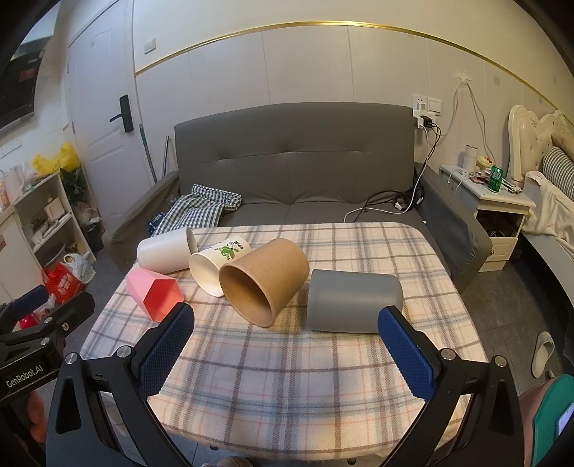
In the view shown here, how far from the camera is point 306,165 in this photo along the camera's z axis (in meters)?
0.92

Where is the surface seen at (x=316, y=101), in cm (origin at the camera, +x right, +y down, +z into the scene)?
(13.7, -64.3, 86.7)

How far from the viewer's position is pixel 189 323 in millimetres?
96

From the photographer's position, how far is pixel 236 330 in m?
0.26

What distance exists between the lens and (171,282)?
27.2 cm

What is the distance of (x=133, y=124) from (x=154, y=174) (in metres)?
0.41

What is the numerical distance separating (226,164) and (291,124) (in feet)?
1.15

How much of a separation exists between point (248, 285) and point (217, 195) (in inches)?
31.24

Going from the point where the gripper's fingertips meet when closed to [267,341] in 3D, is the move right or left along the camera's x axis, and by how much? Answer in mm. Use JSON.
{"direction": "left", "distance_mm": 25}

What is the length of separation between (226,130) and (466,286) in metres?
1.15

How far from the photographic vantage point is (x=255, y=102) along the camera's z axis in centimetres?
90.1

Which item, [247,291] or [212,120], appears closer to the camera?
[247,291]

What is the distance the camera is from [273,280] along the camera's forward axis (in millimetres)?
236

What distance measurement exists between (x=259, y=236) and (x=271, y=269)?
196 mm

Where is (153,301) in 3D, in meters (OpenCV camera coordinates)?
(-0.177, 0.079, 0.246)

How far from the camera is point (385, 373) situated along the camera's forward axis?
0.19 m

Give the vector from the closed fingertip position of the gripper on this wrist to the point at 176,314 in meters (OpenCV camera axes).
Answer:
(-0.051, -0.004, -0.043)

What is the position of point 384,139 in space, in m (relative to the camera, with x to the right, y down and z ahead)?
(0.417, -0.435, 0.814)

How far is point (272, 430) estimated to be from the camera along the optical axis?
0.504 feet

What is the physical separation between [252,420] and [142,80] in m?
1.53

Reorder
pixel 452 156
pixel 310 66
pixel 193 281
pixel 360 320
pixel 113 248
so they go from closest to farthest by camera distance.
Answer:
pixel 360 320 < pixel 193 281 < pixel 113 248 < pixel 310 66 < pixel 452 156

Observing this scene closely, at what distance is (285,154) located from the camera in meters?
0.92

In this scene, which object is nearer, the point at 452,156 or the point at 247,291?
the point at 247,291

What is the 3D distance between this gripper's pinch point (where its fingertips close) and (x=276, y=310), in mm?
111

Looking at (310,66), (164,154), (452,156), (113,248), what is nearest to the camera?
(113,248)

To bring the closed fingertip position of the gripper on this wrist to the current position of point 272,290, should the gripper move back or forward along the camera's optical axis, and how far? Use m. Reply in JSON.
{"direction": "forward", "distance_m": 0.100}

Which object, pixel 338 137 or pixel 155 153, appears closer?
pixel 338 137
